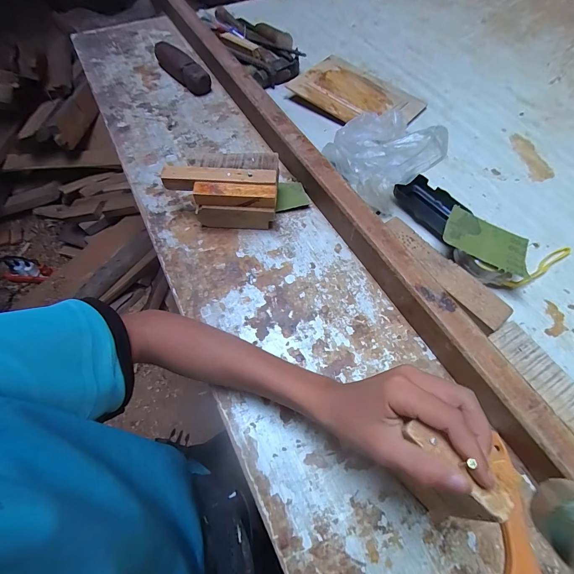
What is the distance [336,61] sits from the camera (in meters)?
0.616

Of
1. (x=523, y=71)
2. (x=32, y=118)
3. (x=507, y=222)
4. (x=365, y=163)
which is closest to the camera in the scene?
(x=365, y=163)

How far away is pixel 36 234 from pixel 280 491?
167.0 centimetres

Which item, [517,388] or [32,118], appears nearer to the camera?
[517,388]

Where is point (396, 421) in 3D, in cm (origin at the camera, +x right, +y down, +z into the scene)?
(7.7, 9.4, 22.2)

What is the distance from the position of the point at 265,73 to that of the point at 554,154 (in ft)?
1.757

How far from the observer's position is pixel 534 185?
49.7cm

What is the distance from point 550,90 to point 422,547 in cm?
82.1

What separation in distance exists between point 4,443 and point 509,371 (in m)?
0.388

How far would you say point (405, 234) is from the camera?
1.351 feet

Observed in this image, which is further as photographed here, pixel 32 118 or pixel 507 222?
pixel 32 118

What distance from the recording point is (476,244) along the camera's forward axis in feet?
1.294

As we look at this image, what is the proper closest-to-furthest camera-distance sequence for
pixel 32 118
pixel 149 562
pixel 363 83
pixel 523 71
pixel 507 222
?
pixel 149 562 → pixel 507 222 → pixel 363 83 → pixel 523 71 → pixel 32 118

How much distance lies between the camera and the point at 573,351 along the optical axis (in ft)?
1.190

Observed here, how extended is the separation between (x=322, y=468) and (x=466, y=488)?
14.4 cm

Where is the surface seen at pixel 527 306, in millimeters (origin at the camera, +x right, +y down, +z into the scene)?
(296, 23, 391)

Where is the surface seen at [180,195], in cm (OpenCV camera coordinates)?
(-15.9, -13.7, 47.6)

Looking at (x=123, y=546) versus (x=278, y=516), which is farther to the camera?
(x=278, y=516)

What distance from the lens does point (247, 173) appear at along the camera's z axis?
1.354ft

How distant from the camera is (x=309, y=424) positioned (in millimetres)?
318

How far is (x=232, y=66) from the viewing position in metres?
0.588

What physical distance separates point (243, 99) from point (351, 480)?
59.6 centimetres

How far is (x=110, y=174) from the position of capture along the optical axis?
1376mm
